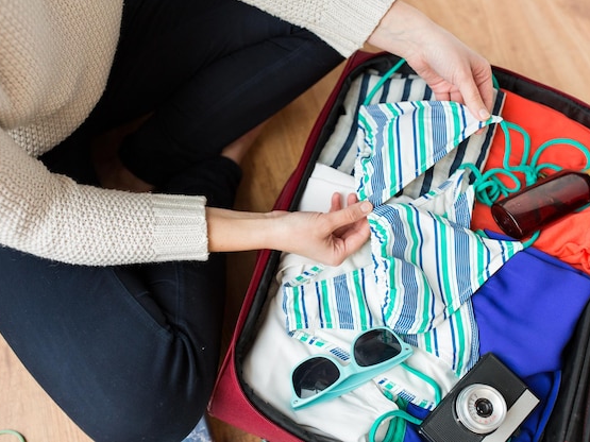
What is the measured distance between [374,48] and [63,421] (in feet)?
2.89

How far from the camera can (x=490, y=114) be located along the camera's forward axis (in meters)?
0.83

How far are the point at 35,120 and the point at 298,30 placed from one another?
16.3 inches

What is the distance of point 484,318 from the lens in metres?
0.76

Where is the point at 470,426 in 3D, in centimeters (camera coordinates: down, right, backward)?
(23, 20, -67)

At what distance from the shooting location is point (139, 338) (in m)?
0.74

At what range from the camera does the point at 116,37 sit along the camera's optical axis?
0.71 m

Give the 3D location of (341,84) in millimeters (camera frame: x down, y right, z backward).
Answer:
(-215, 74, -940)

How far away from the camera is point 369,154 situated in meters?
0.86

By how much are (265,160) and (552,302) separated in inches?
22.3

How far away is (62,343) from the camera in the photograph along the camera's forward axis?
733 mm

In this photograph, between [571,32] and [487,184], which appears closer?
[487,184]

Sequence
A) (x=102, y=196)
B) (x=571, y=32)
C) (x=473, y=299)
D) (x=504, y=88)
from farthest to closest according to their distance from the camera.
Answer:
1. (x=571, y=32)
2. (x=504, y=88)
3. (x=473, y=299)
4. (x=102, y=196)

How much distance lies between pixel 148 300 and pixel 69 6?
0.36 m

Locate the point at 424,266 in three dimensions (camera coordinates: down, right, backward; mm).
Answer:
(59, 171, -783)

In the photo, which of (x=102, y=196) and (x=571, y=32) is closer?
(x=102, y=196)

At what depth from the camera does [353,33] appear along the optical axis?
2.64ft

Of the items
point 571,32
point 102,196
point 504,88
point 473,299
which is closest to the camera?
point 102,196

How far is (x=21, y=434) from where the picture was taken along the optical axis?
0.93 m

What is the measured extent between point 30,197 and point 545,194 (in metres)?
0.63

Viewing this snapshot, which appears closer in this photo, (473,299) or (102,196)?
(102,196)

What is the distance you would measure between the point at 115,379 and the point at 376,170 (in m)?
0.44

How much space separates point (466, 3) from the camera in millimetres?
1218
